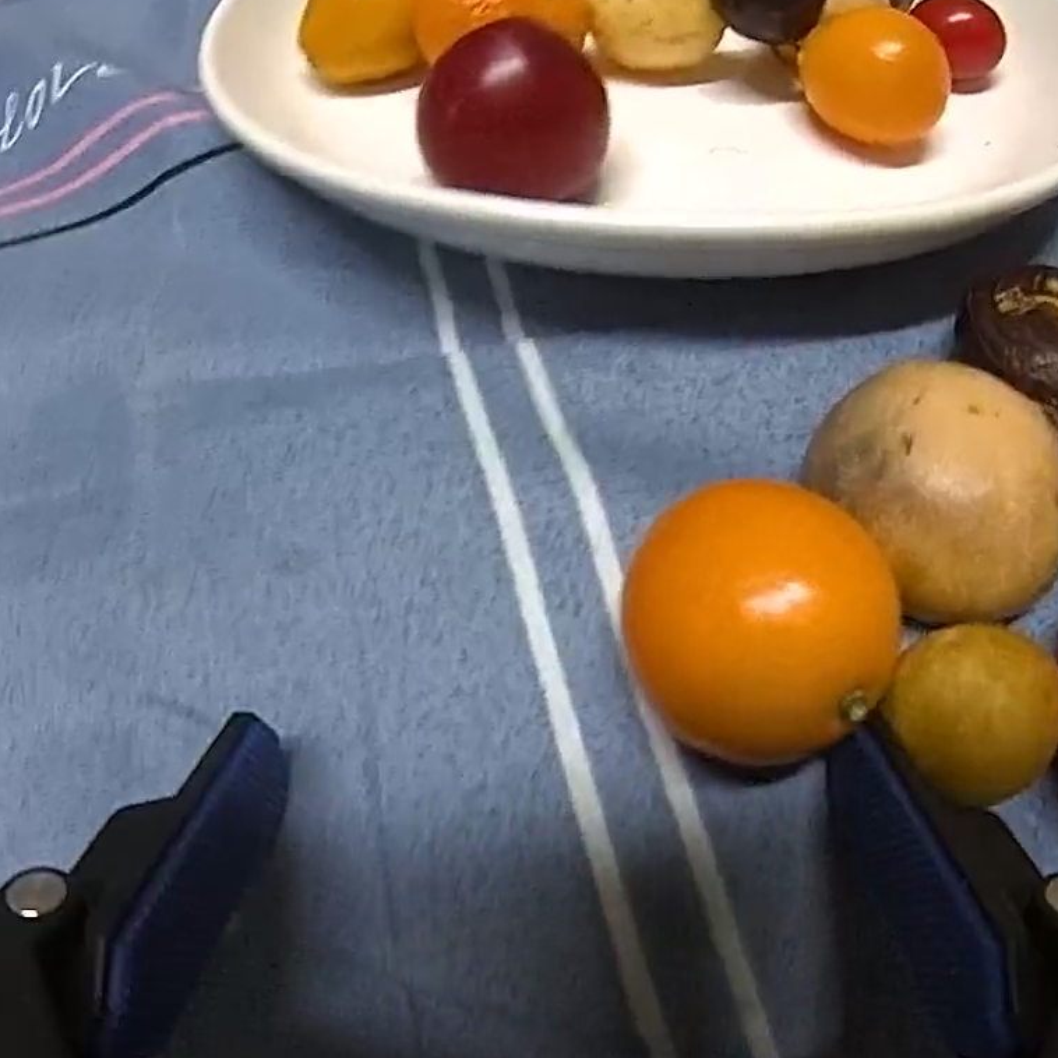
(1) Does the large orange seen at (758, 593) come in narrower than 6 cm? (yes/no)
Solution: Yes.
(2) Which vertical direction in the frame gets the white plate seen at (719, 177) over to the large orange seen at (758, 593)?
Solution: Down.
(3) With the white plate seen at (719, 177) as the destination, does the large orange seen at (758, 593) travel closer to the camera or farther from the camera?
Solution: Farther.
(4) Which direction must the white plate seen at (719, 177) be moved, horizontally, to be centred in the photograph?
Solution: Left.
